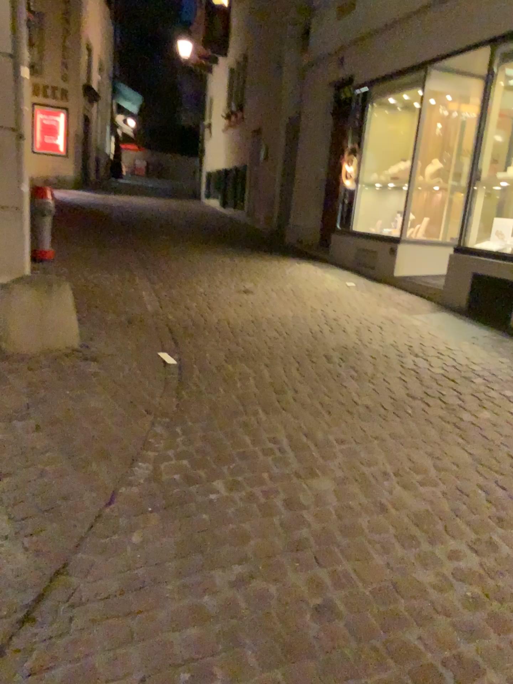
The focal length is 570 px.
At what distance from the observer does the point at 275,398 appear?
10.5ft

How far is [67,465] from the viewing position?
2.47 metres

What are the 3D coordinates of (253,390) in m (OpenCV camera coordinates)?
(-0.01, 0.32, 3.31)

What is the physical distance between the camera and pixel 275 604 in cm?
174

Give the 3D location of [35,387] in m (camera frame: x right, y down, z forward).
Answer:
(-1.21, 0.29, 3.11)

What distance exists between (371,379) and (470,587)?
5.88 feet

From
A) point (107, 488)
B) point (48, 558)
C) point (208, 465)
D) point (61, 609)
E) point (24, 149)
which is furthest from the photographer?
point (24, 149)

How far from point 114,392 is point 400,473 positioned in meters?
1.60

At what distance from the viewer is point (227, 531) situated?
6.82 ft

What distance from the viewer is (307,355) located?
3.91 meters

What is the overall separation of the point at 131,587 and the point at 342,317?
3407mm

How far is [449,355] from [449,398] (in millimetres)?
827

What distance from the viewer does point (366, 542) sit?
2.01 metres

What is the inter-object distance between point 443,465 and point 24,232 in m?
2.86

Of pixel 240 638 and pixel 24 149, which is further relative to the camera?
pixel 24 149

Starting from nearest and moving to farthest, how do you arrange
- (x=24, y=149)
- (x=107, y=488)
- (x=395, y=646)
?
(x=395, y=646) < (x=107, y=488) < (x=24, y=149)

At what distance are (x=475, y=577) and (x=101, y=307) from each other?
3.56 metres

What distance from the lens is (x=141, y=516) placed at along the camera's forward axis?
218cm

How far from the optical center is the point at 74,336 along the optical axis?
144 inches

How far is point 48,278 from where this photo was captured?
3.73m

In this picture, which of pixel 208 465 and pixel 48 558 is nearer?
pixel 48 558

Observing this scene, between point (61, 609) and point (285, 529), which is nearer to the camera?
point (61, 609)

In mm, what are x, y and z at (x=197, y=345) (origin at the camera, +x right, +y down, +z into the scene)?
(-408, 72, 4016)
